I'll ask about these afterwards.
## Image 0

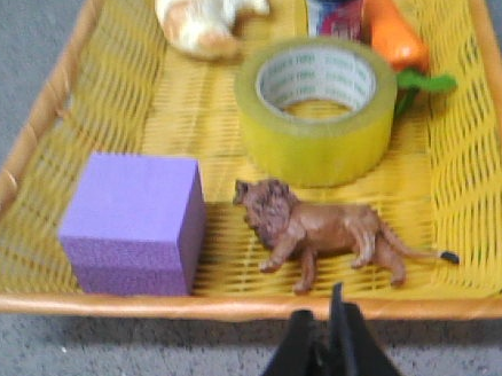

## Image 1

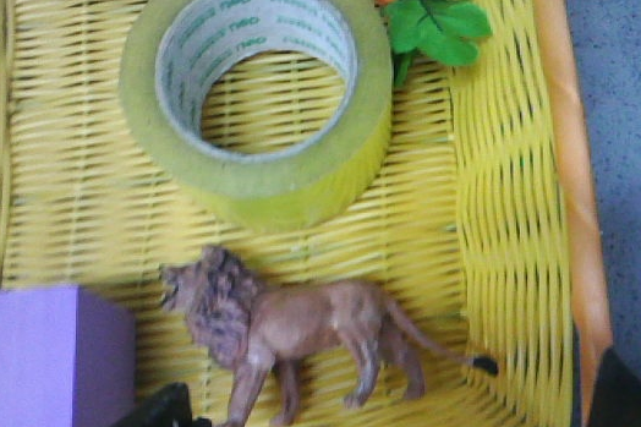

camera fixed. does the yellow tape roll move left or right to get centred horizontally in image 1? Right.
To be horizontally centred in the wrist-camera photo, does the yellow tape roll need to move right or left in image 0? Left.
